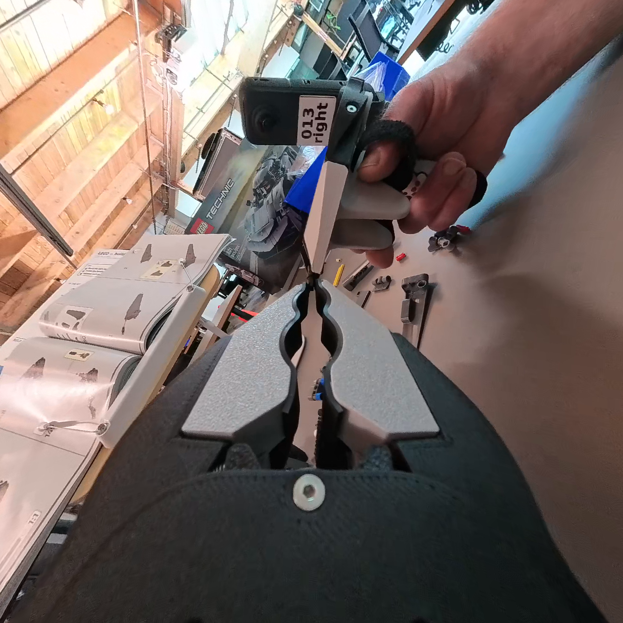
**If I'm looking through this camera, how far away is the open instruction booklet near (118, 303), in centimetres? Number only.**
36.8

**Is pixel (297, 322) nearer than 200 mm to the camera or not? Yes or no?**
yes

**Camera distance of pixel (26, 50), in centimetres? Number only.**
257.3

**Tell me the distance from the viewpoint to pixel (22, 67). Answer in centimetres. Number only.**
261.5

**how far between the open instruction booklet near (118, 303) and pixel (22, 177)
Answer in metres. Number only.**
4.692

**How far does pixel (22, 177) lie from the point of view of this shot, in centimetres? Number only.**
324.6

